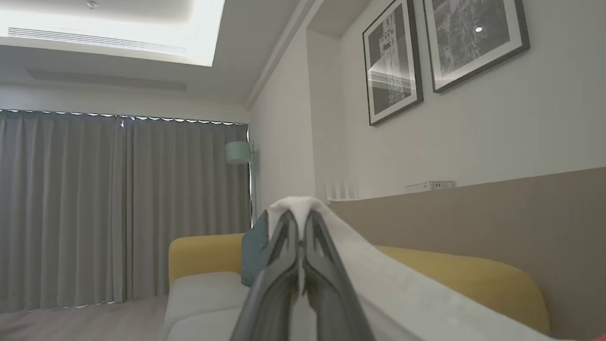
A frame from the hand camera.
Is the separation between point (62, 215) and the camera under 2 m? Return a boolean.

false

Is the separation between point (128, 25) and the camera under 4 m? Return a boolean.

true

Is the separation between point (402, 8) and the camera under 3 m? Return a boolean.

true

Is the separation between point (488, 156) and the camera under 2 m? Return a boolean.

true

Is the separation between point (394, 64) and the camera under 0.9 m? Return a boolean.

false

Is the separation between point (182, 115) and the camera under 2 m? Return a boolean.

false

